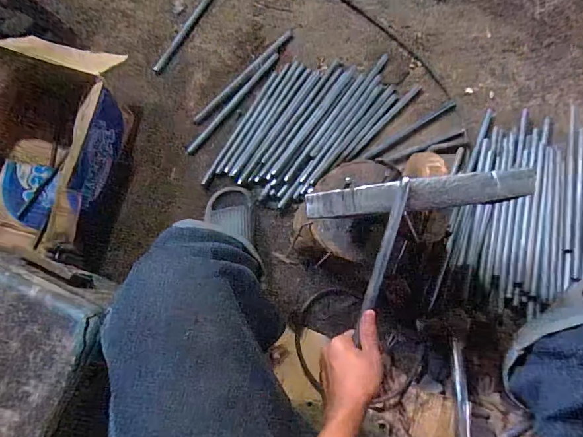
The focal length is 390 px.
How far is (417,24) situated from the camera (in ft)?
3.266

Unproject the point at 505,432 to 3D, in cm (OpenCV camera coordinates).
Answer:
(40.5, 40.6, 73.8)

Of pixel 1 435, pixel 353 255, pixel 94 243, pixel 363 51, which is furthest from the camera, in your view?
pixel 363 51

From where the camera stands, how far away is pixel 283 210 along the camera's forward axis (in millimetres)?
868

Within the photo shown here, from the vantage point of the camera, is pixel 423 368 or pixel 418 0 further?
pixel 418 0

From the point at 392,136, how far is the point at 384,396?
0.571 m

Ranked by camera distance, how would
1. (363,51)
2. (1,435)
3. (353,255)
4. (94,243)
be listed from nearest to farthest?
(1,435), (353,255), (94,243), (363,51)

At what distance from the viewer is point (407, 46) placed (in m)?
0.982

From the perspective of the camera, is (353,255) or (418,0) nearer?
(353,255)

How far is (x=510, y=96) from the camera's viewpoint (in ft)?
3.132

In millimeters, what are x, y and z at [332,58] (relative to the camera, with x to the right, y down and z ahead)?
(101, -397, 964)

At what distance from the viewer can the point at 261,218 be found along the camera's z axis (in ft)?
2.815

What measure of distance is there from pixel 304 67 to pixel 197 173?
373 millimetres

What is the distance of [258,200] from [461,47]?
649mm

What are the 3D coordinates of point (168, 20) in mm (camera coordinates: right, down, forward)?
(-311, -504, 987)

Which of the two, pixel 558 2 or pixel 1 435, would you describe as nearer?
pixel 1 435

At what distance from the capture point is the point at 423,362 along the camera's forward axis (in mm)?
781

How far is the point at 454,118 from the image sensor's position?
3.061 ft

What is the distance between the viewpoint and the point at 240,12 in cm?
99.7

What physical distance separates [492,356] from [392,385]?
0.686ft

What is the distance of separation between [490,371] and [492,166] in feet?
1.430

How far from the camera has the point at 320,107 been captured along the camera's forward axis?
91.4cm

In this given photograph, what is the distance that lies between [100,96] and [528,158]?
2.957 ft
